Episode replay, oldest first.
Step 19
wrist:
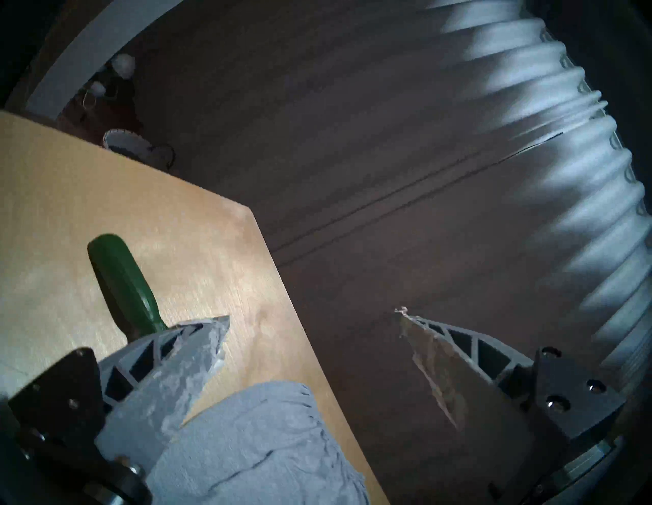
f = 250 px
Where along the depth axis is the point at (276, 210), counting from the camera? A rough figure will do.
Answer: 126 cm
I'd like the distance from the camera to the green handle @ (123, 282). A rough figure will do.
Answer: 19 cm
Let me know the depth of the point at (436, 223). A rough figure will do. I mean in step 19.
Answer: 116 cm
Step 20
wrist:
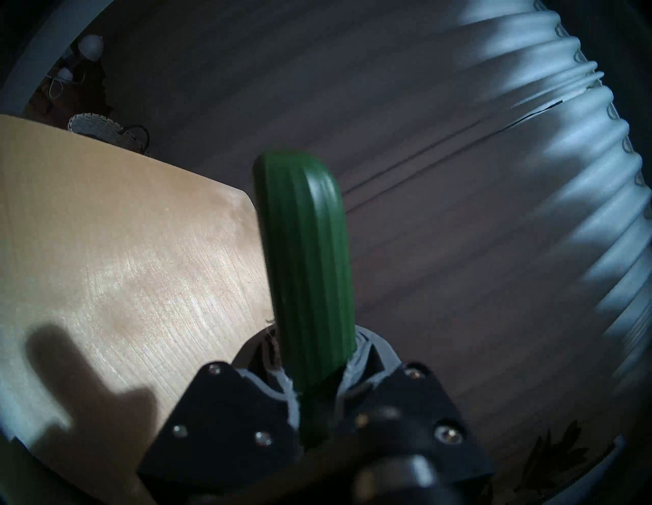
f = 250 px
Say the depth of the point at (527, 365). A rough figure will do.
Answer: 106 cm
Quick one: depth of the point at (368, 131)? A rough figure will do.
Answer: 107 cm
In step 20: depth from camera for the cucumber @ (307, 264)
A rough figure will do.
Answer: 7 cm
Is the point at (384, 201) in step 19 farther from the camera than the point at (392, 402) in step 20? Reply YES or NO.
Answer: YES
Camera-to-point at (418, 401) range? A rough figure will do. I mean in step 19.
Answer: 113 cm
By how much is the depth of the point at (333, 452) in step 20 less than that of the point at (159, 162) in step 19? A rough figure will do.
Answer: 115 cm
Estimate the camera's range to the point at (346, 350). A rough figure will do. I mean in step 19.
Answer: 121 cm
